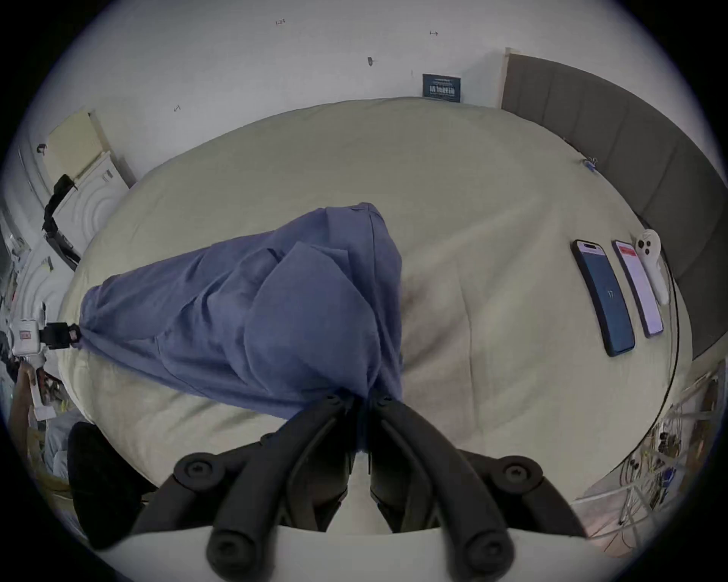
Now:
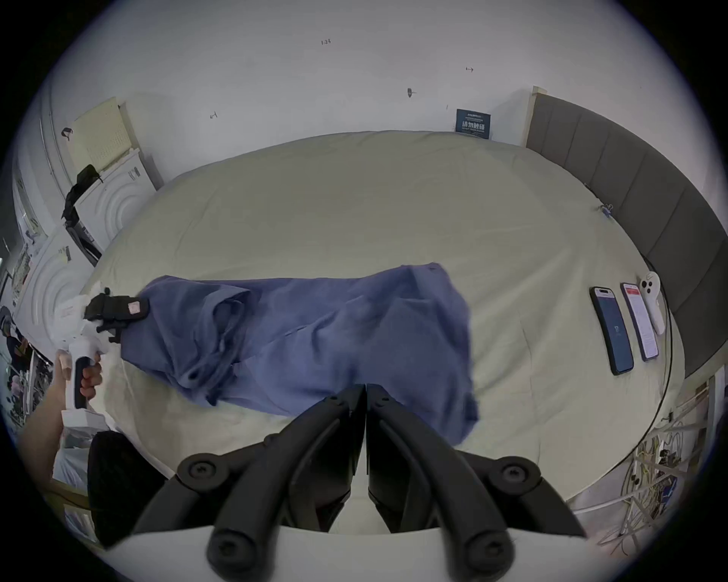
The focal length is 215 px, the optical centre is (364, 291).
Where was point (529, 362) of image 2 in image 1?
[468, 334]
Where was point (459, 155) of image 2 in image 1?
[415, 114]
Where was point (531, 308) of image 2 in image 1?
[478, 260]
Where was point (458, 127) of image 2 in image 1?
[426, 92]
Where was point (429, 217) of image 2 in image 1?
[355, 170]
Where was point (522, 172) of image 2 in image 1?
[488, 126]
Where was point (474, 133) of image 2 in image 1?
[443, 97]
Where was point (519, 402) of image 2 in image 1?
[448, 394]
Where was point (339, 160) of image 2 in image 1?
[286, 132]
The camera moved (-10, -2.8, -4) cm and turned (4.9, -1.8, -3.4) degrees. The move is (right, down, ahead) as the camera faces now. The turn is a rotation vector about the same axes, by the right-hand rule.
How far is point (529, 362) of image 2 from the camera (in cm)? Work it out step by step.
Match in image 1: (468, 334)
Lens distortion: too large to triangulate
Estimated depth ≈ 18.4 cm
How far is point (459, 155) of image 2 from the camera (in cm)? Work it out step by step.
Match in image 1: (415, 114)
Lens distortion: too large to triangulate
Estimated depth ≈ 51.4 cm
